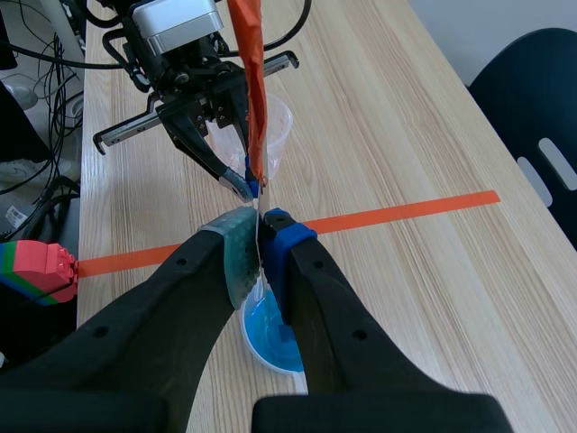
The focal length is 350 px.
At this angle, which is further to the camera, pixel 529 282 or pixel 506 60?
pixel 506 60

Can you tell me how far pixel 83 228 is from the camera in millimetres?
413

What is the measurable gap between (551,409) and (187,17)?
1.618 feet

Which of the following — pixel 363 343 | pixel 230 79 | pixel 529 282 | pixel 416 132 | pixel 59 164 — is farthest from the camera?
pixel 59 164

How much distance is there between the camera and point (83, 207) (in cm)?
42.8

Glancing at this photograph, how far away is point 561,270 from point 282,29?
0.572m

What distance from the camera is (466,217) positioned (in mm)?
465

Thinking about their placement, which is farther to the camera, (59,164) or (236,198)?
(59,164)

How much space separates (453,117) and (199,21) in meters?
0.445

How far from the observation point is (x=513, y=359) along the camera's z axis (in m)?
0.381

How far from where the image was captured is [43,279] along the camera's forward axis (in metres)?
0.353

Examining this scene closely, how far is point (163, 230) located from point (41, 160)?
981mm

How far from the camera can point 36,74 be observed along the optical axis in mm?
1284

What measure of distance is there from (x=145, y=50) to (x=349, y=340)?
0.273m

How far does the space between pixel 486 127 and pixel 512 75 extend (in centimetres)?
16.8

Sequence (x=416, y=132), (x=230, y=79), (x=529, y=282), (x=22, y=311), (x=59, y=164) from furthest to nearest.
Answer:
(x=59, y=164), (x=416, y=132), (x=529, y=282), (x=22, y=311), (x=230, y=79)

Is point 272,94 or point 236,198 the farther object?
point 272,94

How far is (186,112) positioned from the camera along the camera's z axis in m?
0.274

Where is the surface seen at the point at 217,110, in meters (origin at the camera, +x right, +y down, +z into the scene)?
(-0.064, -0.087, 0.294)

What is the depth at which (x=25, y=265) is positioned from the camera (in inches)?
13.23

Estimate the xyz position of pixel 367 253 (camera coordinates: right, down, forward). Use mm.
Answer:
(89, 48, 429)

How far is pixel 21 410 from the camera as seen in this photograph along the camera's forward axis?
0.144ft

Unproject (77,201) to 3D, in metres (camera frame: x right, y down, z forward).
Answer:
(-0.343, -0.021, 0.554)
